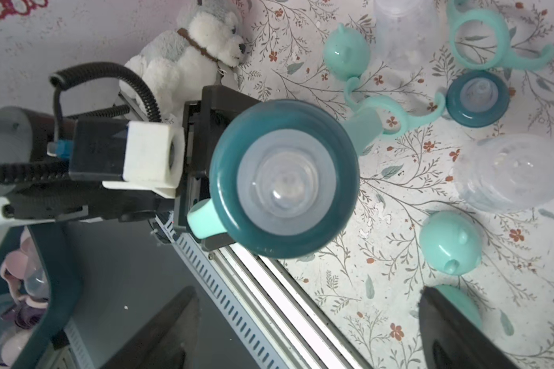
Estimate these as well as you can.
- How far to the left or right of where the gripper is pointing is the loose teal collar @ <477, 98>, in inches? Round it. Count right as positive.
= 8
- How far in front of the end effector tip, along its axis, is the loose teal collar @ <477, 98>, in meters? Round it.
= 0.24
